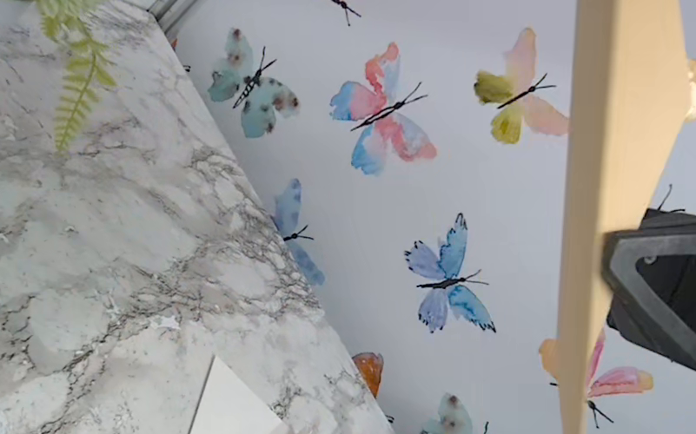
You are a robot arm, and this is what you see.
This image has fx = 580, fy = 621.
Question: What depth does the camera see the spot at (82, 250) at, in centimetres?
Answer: 43.9

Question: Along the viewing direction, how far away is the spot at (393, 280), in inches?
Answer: 31.1

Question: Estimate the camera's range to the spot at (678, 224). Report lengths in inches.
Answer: 10.3

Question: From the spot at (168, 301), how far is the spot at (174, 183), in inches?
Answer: 6.4

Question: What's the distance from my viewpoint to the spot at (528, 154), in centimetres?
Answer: 72.9

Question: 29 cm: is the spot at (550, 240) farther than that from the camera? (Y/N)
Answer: Y.

